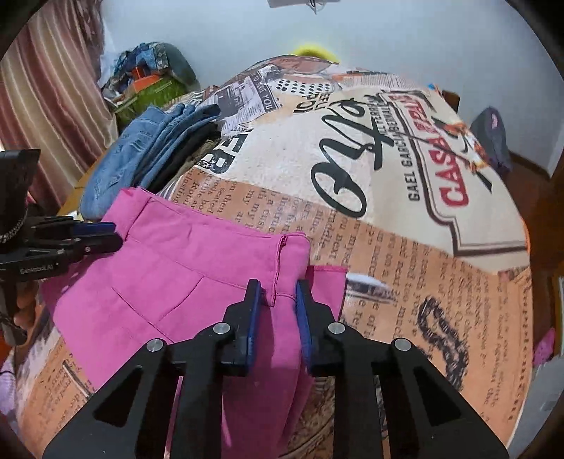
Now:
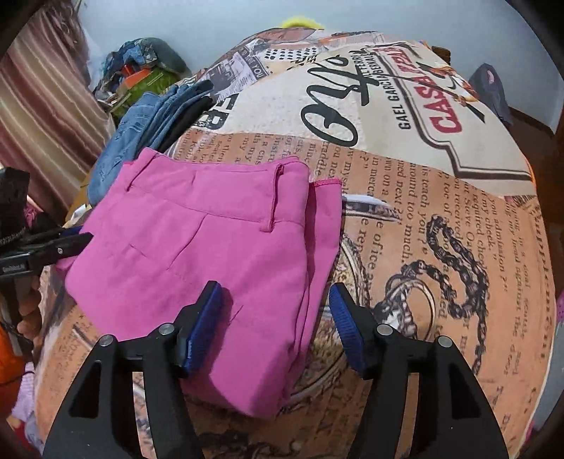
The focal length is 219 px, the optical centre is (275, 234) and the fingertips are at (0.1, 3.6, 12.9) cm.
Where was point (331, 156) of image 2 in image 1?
[337, 227]
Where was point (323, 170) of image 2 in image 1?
[327, 242]
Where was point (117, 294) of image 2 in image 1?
[104, 342]
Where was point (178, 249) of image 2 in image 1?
[168, 307]
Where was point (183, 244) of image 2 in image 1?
[175, 304]
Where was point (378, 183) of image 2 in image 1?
[379, 262]
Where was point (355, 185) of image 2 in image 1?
[357, 263]
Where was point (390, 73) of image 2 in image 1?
[406, 132]
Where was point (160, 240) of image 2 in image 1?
[150, 295]
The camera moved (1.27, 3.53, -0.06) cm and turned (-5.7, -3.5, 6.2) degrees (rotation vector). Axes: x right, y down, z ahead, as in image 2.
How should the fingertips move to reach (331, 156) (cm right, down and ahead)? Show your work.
Same point in image 1: (337, 227)
Lens distortion: too large to triangulate
Depth ≈ 16.6 cm
Right of the camera ≈ 4.5 cm
Down from the camera ≈ -6.3 cm
Offset = (right, down, depth) − fingertips = (4.5, -6.3, 16.6) − (0.1, 3.6, 12.9) = (4.4, -9.9, 3.7) cm
Between the fingers? no
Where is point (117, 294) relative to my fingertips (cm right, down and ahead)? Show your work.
Same point in image 1: (104, 342)
Lens distortion: too large to triangulate
Depth ≈ 11.7 cm
Right of the camera ≈ -10.9 cm
Down from the camera ≈ 4.2 cm
Offset = (right, down, depth) − fingertips = (-10.9, 4.2, 11.7) − (0.1, 3.6, 12.9) = (-11.0, 0.6, -1.2) cm
Between the fingers? no
